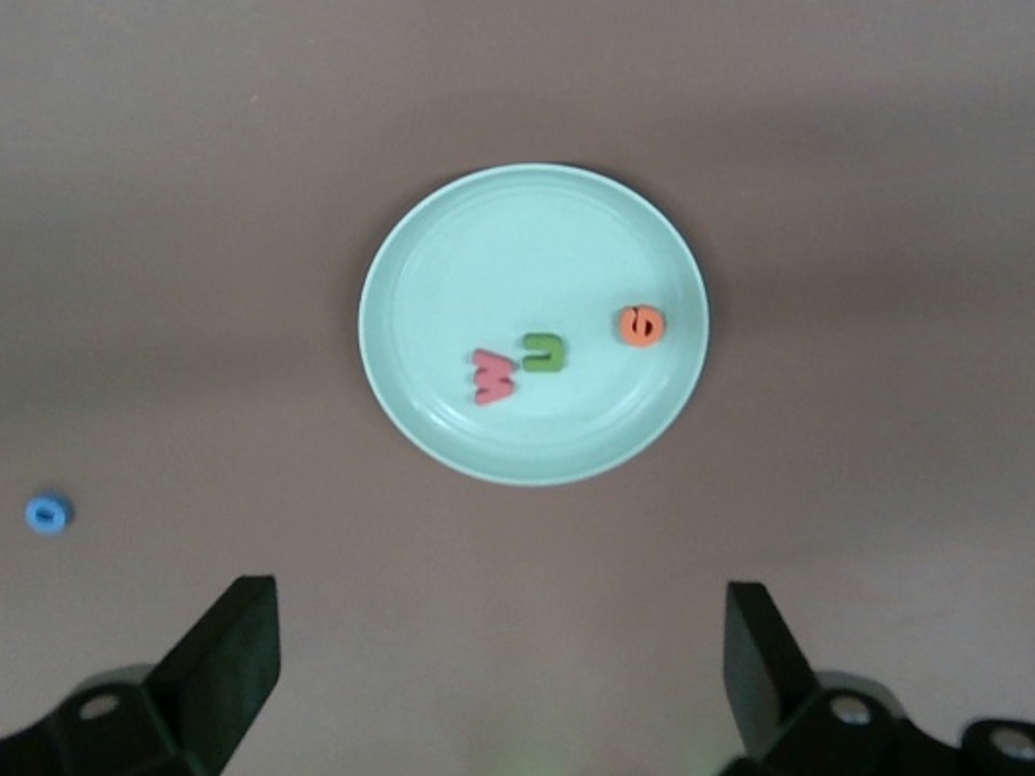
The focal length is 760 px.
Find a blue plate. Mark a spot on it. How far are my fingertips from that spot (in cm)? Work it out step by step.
Where the fingertips would meet: at (508, 598), depth ≈ 16.4 cm
Blue plate: at (517, 250), depth ≈ 43.3 cm
Forward = object depth - fingertip depth = 43.3 - 16.4 = 26.9 cm
Right of the fingertips ≈ -1.3 cm
Down from the fingertips ≈ -10.0 cm
Straight-line distance = √(forward² + right² + down²) = √(26.9² + (-1.3)² + (-10.0)²) = 28.7 cm
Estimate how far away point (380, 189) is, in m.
0.425
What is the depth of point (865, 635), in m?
0.564
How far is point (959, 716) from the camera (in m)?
0.600
